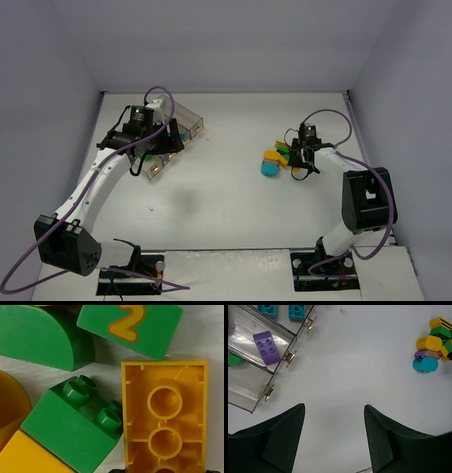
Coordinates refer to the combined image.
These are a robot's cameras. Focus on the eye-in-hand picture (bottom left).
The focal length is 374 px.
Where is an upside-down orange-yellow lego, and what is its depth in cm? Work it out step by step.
Position in the image: (164, 423)
Endpoints: (125, 439), (206, 439)
Size in pixels = 206 - 125 = 81 px
Actual size ≈ 3.1 cm
Depth = focal length · actual size / size in pixels = 374 · 3.1 / 81 = 14.3 cm
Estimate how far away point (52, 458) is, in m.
0.137
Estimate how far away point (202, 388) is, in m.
0.139
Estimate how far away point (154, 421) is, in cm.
14.3
